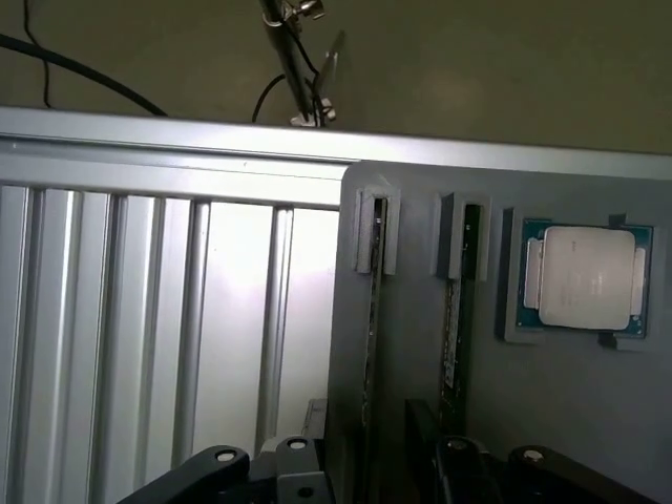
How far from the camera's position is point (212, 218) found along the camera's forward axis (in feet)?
0.643

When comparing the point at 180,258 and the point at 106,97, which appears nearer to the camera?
the point at 180,258

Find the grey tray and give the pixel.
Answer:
(415, 348)

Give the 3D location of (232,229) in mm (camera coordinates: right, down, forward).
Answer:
(-49, -13, 196)

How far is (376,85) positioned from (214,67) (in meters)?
0.417

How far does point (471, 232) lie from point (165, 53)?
1.144m

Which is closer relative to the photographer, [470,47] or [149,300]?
[149,300]

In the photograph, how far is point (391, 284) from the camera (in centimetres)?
18.6

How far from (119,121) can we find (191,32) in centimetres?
104.1

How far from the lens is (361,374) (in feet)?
0.607

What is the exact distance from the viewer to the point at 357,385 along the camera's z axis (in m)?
0.185

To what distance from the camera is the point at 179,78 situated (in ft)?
3.464

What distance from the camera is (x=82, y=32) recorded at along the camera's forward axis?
1.065 meters

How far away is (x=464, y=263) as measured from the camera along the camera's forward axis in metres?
0.167

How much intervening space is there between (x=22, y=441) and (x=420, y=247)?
0.211 metres

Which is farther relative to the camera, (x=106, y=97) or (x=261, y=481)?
(x=106, y=97)

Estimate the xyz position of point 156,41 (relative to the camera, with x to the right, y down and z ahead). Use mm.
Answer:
(-461, -558, 1059)

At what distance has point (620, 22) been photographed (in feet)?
3.420
